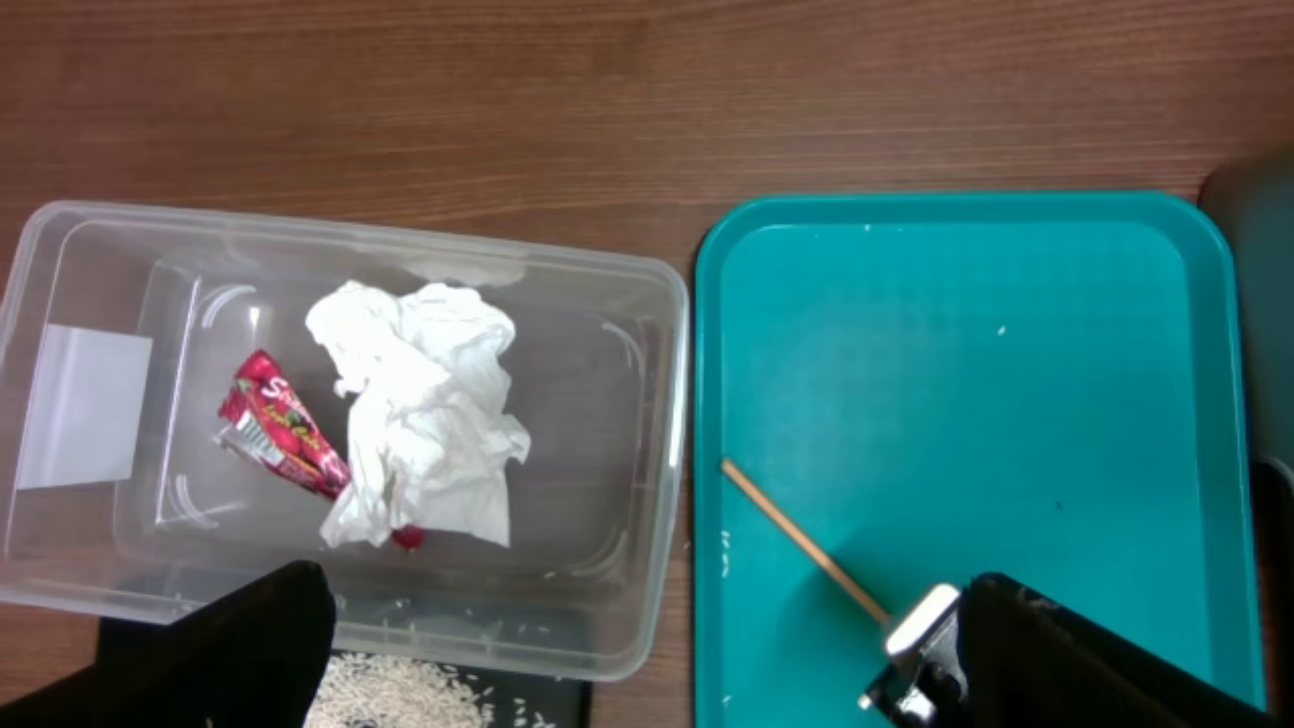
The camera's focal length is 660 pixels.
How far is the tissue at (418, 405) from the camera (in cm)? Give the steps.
Actual size ≈ 12.8 cm
Edges: (410, 293), (428, 529)
Size in the image = √((428 - 410)² + (529 - 293)²) = 237 px
Depth = focal length · actual size / size in the image = 660 · 12.8 / 237 = 35.6 cm
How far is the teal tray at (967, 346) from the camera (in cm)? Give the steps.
Actual size ≈ 30.3 cm
Edges: (695, 463), (1243, 456)
Size in the image = √((1243 - 695)² + (463 - 456)²) = 548 px
Depth = focal length · actual size / size in the image = 660 · 30.3 / 548 = 36.5 cm
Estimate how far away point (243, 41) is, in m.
0.425
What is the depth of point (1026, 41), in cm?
40.3
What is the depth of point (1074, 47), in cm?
40.2
